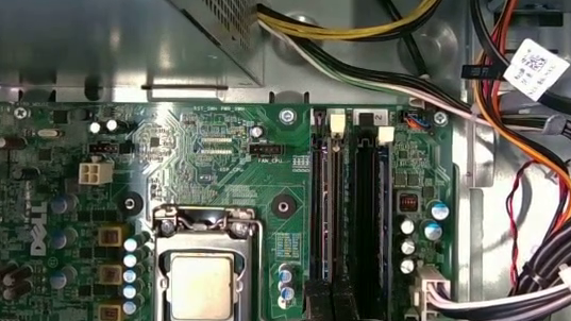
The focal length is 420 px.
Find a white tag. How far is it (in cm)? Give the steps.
Pixel: (534, 69)
Edge pixels: (514, 57), (553, 83)
Apparent size = sqrt((553 - 514)**2 + (83 - 57)**2) = 47 px
Actual size ~ 1.3 cm
Depth = focal length * actual size / apparent size = 420 * 1.3 / 47 = 11.6 cm
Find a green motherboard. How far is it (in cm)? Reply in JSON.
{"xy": [134, 231], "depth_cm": 20.3}
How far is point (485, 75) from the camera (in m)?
0.168
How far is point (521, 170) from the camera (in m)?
0.172
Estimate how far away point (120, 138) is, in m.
0.206
